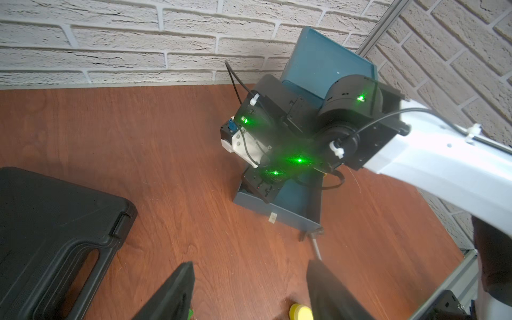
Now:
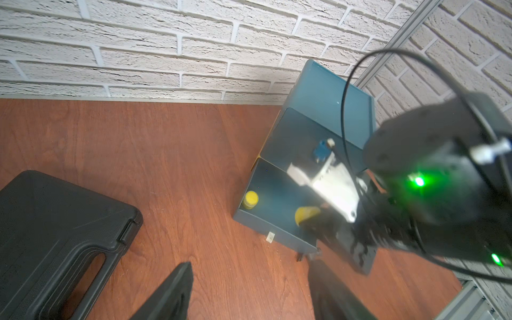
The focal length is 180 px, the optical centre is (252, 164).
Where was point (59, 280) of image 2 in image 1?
[50, 279]
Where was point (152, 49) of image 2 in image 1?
[131, 25]
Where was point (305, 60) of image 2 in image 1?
[300, 30]
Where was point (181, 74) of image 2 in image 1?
[166, 52]
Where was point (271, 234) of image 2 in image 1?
[273, 215]
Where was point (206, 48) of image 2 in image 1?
[190, 21]
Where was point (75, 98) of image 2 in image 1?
[52, 86]
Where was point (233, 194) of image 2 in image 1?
[230, 178]
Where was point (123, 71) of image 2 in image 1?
[101, 53]
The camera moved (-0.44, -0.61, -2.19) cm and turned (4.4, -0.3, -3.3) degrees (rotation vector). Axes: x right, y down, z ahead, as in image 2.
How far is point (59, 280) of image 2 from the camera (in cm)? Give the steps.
In image 1: (50, 279)
Lens distortion: small, but non-square pixels can throw off triangulation
Depth by eye: about 24.2 cm
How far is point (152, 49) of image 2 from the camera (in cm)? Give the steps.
In image 1: (131, 25)
Lens distortion: small, but non-square pixels can throw off triangulation
Depth by eye: about 43.2 cm
